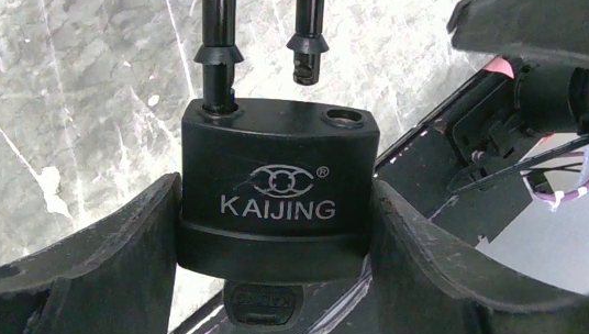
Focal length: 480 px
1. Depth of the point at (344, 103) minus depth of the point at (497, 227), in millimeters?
-62mm
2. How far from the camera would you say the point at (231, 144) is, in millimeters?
123mm
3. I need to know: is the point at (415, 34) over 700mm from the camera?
No
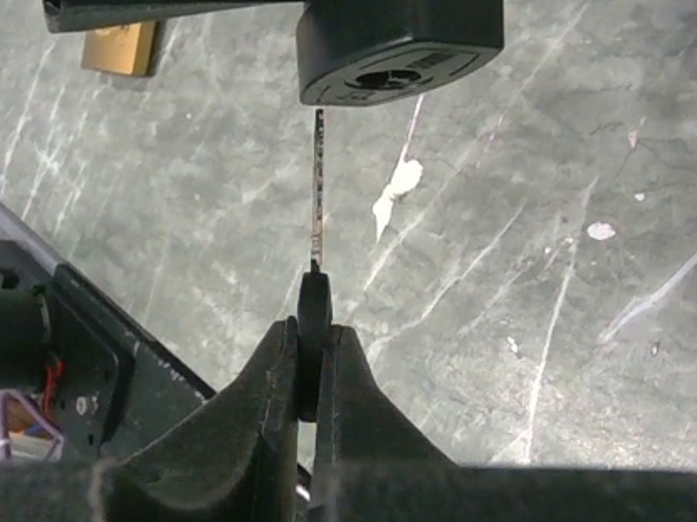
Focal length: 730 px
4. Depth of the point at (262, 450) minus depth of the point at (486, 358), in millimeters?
-163mm
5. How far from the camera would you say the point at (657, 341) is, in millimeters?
206mm
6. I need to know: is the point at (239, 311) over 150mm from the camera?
Yes
